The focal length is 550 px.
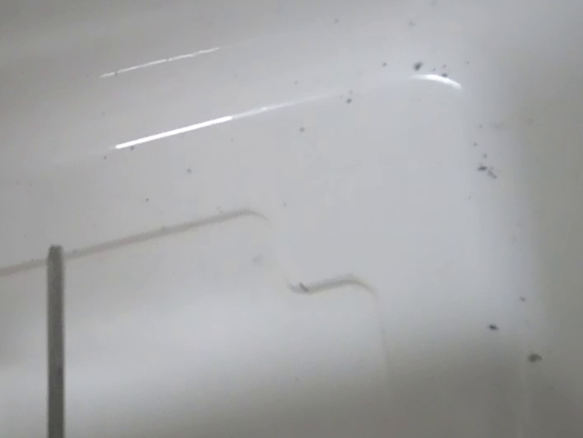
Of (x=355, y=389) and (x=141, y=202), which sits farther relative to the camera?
(x=355, y=389)

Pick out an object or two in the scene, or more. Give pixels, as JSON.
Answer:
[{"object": "thin grey rod", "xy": [53, 383]}]

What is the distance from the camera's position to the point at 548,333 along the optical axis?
0.163 meters

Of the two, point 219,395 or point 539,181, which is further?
point 539,181

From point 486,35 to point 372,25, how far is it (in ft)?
0.085

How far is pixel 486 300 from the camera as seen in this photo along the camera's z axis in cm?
15.5

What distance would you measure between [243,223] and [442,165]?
46 mm

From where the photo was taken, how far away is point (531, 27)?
15.4cm

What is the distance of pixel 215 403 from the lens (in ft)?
0.431

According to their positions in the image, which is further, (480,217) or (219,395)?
(480,217)

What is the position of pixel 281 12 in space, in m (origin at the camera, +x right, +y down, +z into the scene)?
(-0.004, -0.040, 0.128)

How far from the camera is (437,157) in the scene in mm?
146

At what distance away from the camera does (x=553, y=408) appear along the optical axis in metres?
0.166

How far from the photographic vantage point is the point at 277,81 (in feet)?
0.423

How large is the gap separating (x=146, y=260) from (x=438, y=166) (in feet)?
0.221

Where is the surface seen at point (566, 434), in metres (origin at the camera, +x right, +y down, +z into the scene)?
(0.061, 0.050, 0.169)

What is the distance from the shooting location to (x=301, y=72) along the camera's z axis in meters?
0.131

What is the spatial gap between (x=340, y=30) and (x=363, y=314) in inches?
2.31
